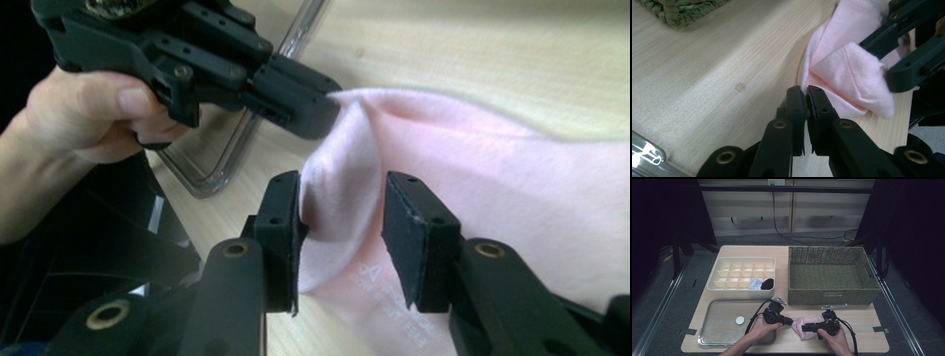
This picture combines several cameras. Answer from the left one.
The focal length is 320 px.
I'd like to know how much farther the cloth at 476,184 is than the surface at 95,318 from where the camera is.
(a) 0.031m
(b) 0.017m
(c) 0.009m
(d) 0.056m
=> d
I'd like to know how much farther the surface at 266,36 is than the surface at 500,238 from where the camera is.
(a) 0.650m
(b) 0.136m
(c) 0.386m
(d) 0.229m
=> b
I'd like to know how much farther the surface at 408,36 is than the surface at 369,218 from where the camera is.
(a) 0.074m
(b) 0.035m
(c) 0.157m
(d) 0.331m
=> b
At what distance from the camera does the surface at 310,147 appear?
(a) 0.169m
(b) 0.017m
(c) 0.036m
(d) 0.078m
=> a
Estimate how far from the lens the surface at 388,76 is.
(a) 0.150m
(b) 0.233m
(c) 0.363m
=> a
